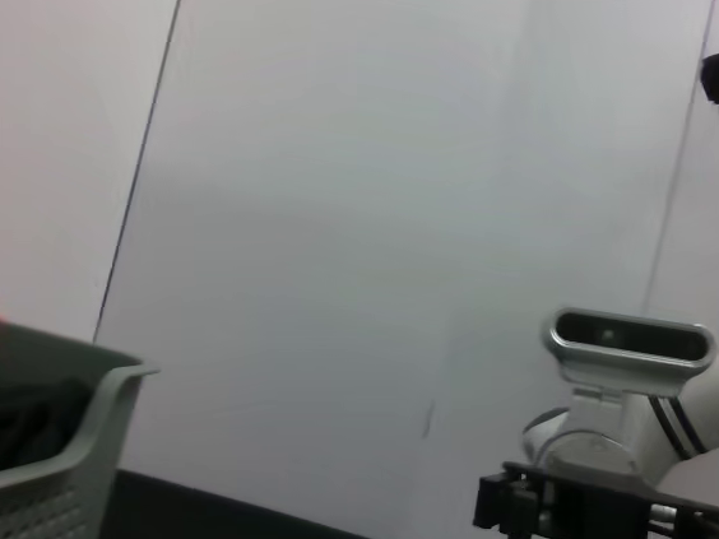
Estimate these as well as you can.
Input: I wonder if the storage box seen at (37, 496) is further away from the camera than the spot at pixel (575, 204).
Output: no
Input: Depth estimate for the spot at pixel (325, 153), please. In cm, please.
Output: From where the picture was taken, the spot at pixel (325, 153) is about 84.2 cm away.
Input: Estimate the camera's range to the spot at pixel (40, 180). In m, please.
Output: The spot at pixel (40, 180) has a depth from the camera of 0.697 m.
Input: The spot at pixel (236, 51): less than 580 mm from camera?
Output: no
